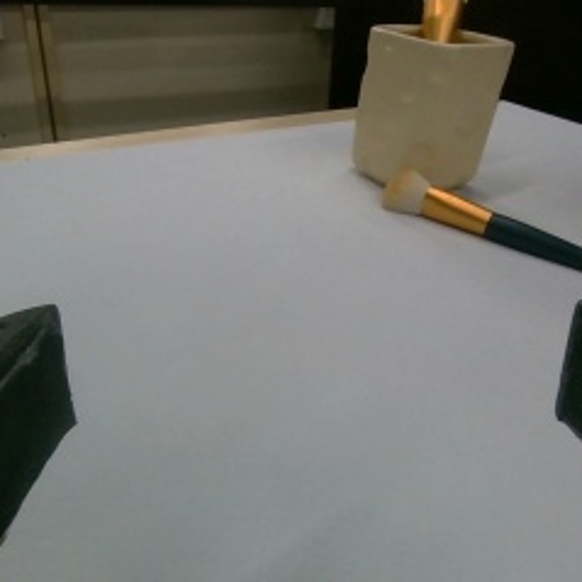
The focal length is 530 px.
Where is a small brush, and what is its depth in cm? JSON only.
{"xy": [412, 198], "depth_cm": 37.0}
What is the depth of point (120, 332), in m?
0.246
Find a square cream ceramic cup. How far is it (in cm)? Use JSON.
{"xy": [434, 81], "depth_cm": 35.1}
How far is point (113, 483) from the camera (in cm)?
17.9
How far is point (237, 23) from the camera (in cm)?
161.0
